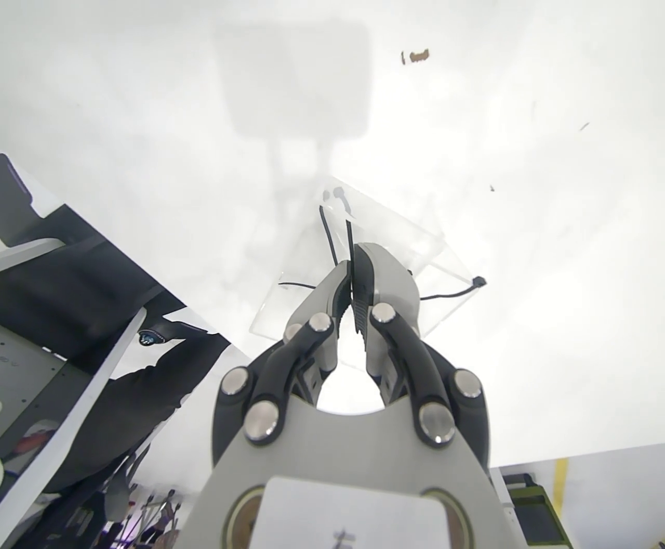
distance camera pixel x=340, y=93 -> 10.9 cm
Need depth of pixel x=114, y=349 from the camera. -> 41.6 cm
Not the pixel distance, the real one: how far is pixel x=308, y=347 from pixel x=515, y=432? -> 36.7 cm
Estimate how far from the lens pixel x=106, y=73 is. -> 10.6 cm
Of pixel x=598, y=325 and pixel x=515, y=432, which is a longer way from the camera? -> Pixel x=515, y=432
